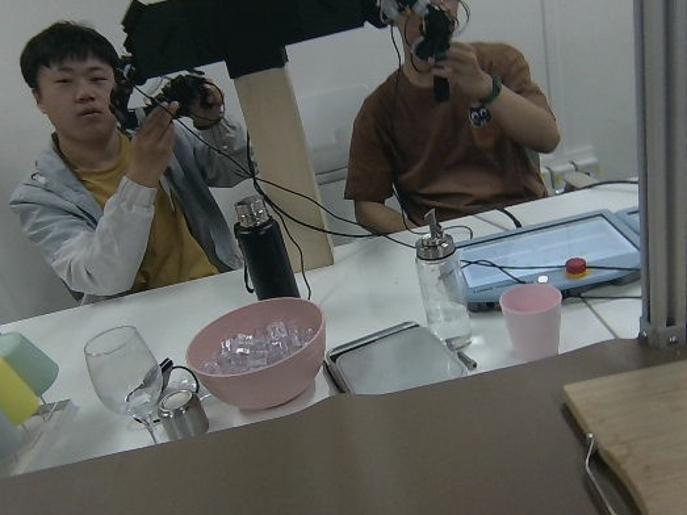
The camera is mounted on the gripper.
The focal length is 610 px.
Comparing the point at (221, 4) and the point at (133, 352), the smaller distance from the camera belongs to the point at (133, 352).
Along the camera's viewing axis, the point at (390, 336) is 857 millimeters out.
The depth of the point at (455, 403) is 595 millimeters.
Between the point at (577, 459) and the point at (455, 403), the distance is 129 millimeters.
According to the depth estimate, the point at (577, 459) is 497 millimeters from the camera.
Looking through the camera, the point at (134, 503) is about 570 millimeters away.
